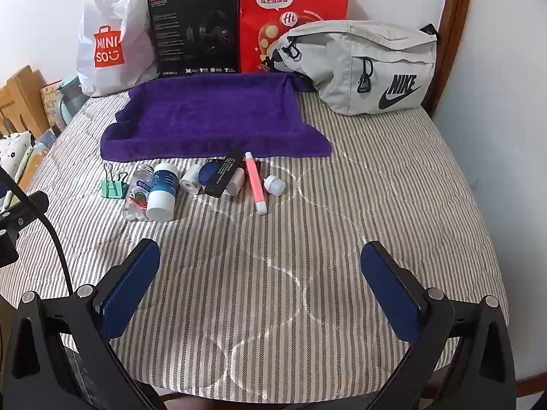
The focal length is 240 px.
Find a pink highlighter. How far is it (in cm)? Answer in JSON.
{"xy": [255, 183], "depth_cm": 29.8}
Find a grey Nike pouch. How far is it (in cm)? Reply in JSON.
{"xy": [363, 66], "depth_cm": 35.4}
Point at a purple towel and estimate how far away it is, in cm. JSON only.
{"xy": [210, 120], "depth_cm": 41.4}
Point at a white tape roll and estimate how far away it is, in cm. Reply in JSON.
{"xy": [191, 179], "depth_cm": 29.7}
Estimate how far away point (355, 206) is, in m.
0.300
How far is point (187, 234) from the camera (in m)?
0.271
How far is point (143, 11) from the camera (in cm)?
39.2
